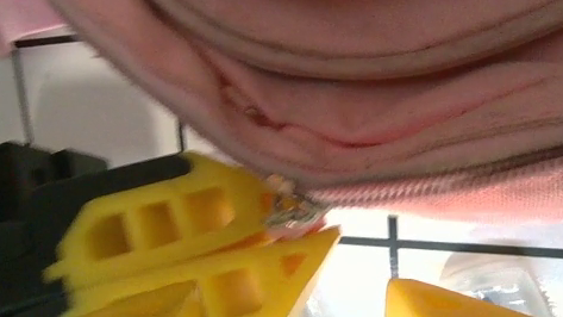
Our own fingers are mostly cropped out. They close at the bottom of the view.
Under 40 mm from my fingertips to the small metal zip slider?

Yes

